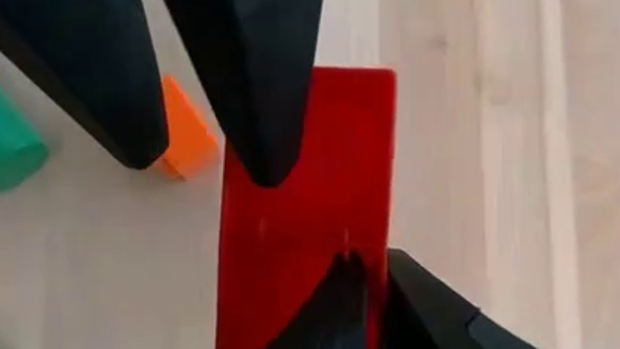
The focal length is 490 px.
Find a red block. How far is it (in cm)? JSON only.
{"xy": [318, 217], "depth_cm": 8.9}
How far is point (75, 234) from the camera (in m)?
0.203
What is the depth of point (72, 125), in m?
0.208
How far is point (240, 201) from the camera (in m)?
0.090
